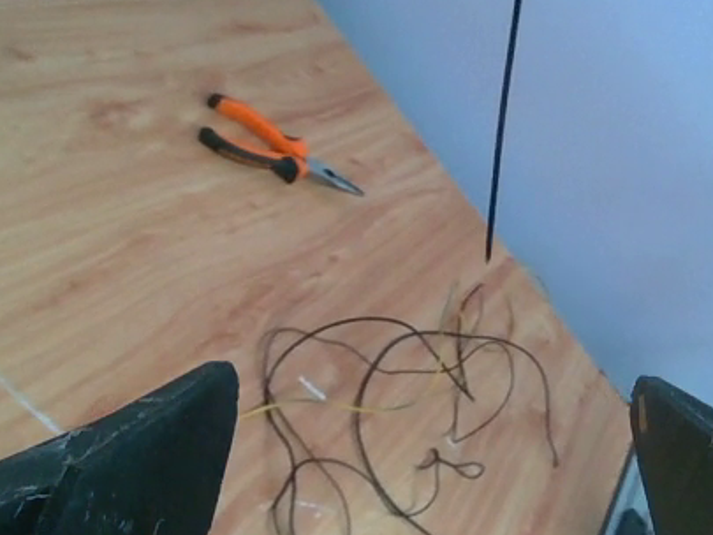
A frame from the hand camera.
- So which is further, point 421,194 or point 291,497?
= point 421,194
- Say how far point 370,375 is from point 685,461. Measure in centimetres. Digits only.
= 46.8
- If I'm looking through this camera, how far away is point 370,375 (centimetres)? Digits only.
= 57.1
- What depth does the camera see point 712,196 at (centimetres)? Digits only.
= 72.5
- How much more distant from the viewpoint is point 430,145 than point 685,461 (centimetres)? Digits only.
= 78.6
